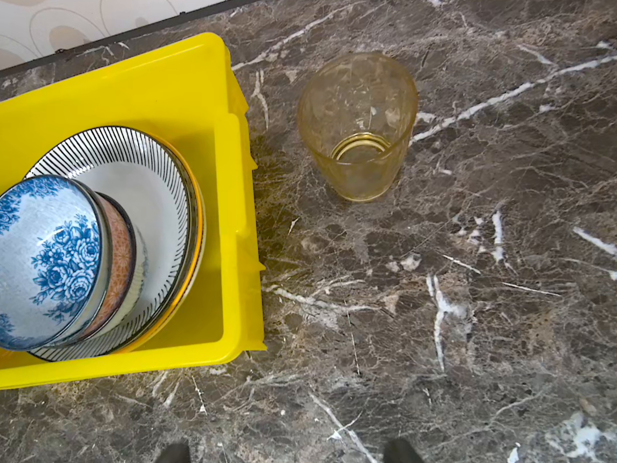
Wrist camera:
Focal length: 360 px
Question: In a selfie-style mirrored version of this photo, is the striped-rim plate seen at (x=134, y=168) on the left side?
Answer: no

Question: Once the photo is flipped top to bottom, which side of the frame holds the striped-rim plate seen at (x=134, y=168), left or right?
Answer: left

